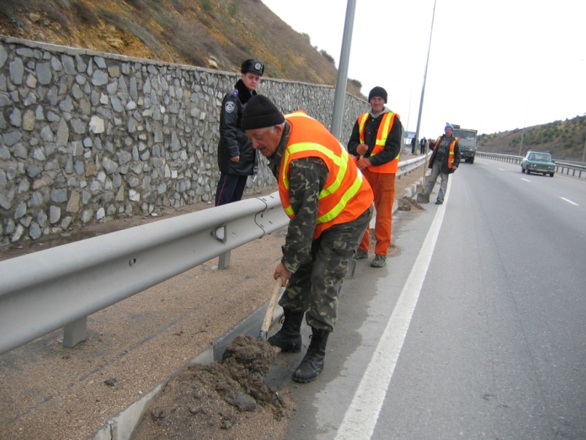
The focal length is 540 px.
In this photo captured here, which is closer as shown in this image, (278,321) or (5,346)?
(5,346)

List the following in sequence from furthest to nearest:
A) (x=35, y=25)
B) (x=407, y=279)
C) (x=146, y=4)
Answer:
1. (x=146, y=4)
2. (x=35, y=25)
3. (x=407, y=279)

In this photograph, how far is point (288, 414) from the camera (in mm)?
3129

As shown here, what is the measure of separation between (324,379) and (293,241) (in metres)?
1.02

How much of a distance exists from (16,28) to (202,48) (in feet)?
22.4

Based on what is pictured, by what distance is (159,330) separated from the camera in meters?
3.71

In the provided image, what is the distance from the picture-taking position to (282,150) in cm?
316

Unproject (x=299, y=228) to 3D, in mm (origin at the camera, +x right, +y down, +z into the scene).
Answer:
(38, 54, 3203)

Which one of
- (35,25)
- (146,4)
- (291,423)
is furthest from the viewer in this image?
(146,4)

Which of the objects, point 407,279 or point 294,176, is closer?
point 294,176

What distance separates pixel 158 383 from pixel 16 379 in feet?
2.46

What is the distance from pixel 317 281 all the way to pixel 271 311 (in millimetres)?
357

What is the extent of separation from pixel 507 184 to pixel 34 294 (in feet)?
70.9

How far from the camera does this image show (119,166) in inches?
301

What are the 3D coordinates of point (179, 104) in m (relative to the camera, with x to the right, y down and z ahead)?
(-1.92, -1.96, 9.07)

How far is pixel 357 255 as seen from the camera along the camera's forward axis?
6.65 m

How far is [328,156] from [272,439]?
161 centimetres

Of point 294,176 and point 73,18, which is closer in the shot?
point 294,176

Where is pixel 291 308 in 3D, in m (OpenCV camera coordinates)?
(-0.01, 0.64, 3.85)

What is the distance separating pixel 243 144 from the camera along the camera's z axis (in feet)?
19.0

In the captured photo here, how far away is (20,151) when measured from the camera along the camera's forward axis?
593 cm

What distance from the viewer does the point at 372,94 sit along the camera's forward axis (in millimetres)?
6079

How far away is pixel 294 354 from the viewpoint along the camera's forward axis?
3.97m
